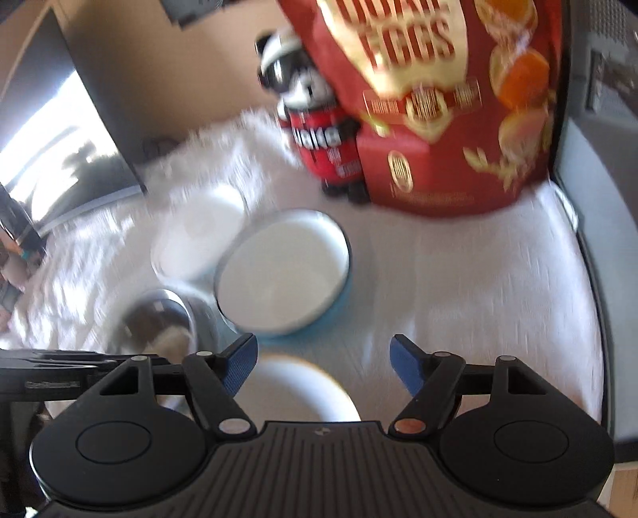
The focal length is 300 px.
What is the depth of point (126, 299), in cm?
40.9
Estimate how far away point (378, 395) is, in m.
0.245
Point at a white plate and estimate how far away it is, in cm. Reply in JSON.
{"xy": [286, 270], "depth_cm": 31.5}
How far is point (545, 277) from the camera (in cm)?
24.6
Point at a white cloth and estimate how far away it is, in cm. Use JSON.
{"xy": [479, 288], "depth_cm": 27.0}
